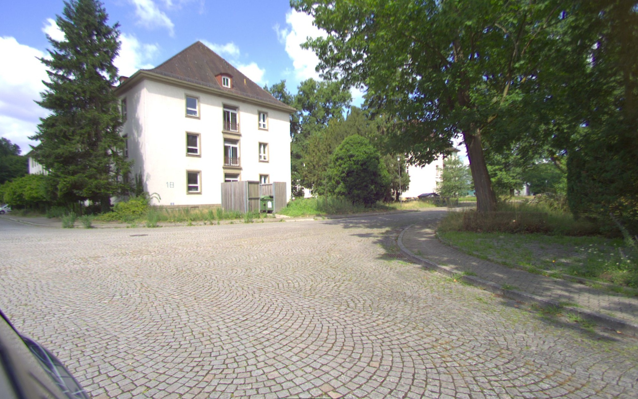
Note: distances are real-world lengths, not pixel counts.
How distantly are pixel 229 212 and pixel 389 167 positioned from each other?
70.1ft

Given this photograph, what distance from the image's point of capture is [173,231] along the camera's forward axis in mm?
17026

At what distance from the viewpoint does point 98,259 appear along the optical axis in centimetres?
853

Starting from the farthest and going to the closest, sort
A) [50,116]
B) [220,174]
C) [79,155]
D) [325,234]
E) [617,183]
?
1. [220,174]
2. [79,155]
3. [50,116]
4. [325,234]
5. [617,183]

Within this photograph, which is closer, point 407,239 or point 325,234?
point 407,239

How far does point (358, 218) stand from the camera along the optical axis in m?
23.8

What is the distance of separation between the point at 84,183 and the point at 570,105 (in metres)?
28.6

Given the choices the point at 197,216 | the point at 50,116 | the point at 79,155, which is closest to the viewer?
the point at 197,216

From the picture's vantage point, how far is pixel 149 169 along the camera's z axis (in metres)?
28.4

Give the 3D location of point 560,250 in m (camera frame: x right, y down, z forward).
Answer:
(5.89, 1.21, 7.92)

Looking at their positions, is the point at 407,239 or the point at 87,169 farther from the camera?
the point at 87,169

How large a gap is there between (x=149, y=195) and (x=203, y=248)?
1809 cm

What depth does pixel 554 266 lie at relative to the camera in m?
6.21

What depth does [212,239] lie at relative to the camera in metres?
12.6

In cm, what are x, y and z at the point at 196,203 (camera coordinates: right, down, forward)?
(-1120, 45, 3150)

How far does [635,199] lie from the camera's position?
8966 mm

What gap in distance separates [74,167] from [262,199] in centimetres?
1366

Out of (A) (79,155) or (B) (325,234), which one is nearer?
(B) (325,234)

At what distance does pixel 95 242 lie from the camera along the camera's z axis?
12.1 metres

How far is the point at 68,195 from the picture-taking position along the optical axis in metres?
29.0

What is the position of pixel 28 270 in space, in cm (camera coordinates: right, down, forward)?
(-628, 155, 730)

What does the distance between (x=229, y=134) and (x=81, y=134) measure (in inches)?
508

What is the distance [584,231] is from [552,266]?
626cm
